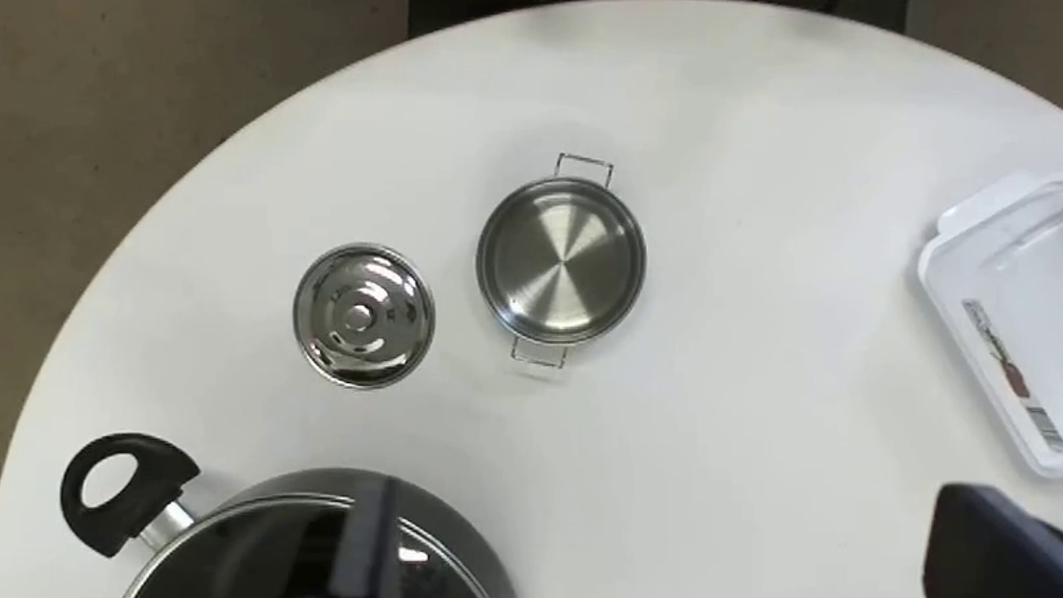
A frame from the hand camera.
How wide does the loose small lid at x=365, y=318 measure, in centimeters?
approx. 9.2 cm

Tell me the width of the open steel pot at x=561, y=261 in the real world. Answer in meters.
approx. 0.104 m

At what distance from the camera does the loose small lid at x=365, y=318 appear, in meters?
approx. 0.639 m

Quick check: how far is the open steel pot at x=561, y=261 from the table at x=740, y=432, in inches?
approx. 6.3 in

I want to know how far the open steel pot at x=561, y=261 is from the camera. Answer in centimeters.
approx. 60.2 cm

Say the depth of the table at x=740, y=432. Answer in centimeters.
approx. 62.3 cm

